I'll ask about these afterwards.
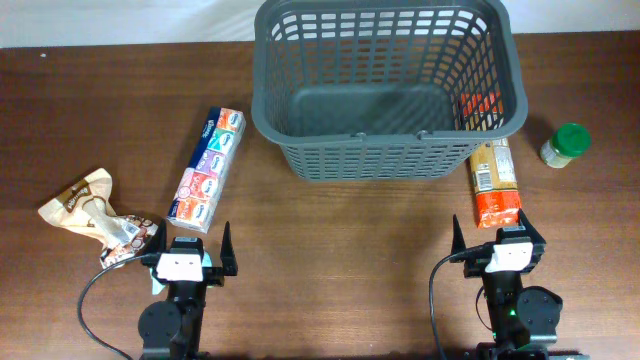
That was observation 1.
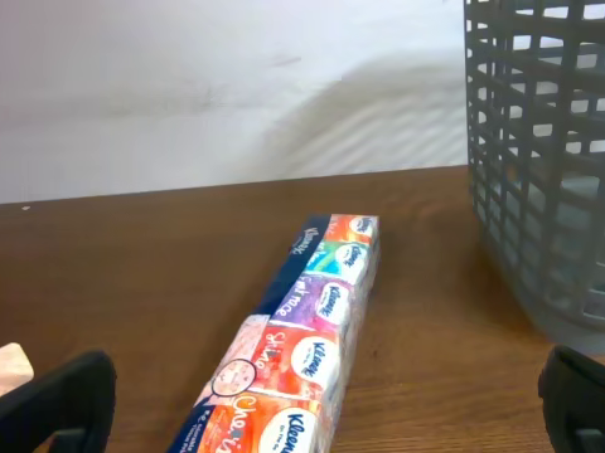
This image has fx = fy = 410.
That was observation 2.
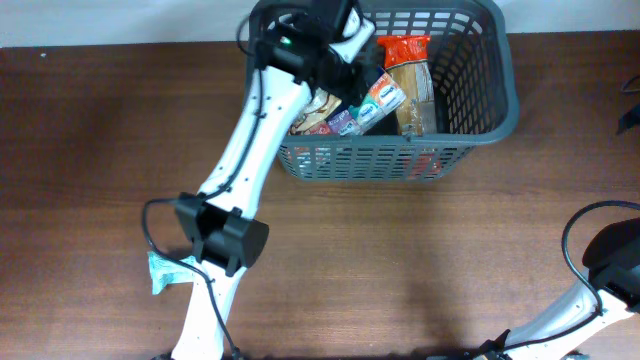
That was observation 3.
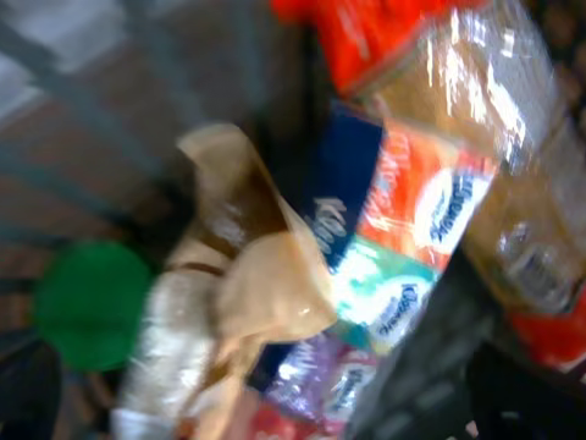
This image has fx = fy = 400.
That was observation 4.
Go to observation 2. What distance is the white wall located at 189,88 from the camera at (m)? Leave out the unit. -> 0.567
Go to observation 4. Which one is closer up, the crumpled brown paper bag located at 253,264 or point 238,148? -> crumpled brown paper bag located at 253,264
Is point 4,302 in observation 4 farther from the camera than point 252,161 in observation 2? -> nope
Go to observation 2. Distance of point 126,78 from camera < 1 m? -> yep
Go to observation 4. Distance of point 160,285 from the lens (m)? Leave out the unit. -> 0.196
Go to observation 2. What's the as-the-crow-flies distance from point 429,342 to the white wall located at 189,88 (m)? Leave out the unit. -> 0.451
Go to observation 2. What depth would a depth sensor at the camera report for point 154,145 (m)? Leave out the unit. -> 0.607
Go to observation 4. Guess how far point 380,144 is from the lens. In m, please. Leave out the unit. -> 0.169
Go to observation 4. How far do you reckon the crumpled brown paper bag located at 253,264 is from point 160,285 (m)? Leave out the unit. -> 0.060
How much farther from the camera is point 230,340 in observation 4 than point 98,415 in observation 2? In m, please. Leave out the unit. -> 0.090
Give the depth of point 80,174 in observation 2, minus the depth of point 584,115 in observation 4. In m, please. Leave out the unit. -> 0.371
